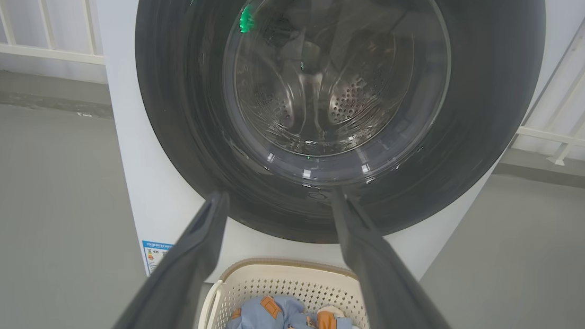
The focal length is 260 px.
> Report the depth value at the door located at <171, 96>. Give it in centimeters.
30.5 centimeters, roughly.
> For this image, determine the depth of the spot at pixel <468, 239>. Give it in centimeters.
It's about 83.4 centimeters away.
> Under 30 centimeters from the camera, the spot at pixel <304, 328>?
No
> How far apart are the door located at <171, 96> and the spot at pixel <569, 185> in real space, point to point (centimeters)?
I'd say 163.8 centimeters.
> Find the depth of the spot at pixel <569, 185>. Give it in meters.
I'd estimate 1.160 meters.
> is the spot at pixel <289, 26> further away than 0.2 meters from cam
Yes
